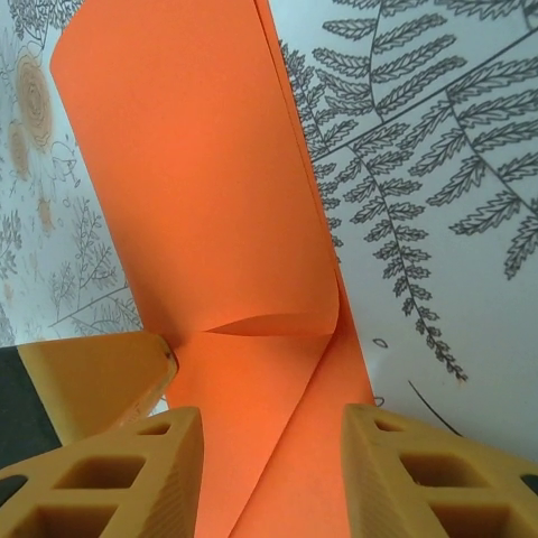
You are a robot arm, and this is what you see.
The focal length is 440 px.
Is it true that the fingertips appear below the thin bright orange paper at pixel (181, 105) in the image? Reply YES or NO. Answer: YES
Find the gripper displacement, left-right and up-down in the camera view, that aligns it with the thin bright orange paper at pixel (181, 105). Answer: left: 0.025 m and up: 0.059 m
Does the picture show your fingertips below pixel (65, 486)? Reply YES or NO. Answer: NO
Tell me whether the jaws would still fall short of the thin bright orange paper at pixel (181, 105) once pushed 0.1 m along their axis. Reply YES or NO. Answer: NO
